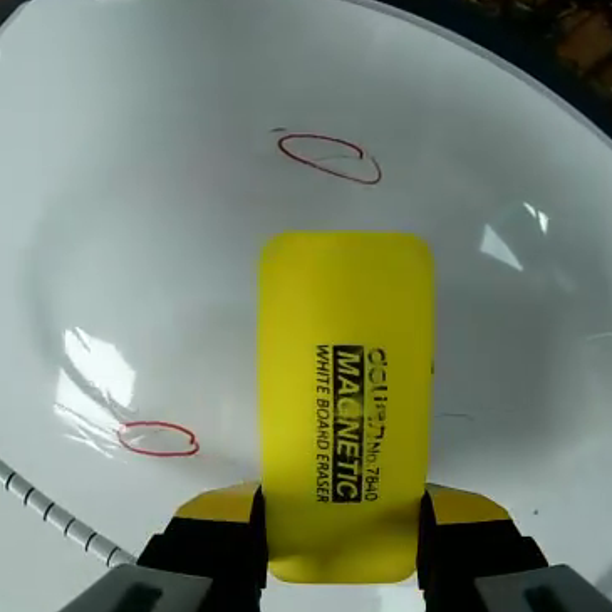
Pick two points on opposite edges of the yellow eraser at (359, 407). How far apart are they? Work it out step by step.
Actual size ≈ 4.2 cm
Opposite edges: (260, 407), (428, 407)
Apparent size = 428 − 260 = 168 px
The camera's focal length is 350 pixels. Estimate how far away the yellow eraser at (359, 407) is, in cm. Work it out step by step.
Depth = focal length × actual size ÷ apparent size = 350 × 4.2 ÷ 168 = 8.8 cm
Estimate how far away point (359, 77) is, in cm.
16.9
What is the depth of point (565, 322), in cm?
18.9
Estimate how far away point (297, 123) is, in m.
0.162
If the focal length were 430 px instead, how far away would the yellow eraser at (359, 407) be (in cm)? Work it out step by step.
Depth = focal length × actual size ÷ apparent size = 430 × 4.2 ÷ 168 = 10.8 cm
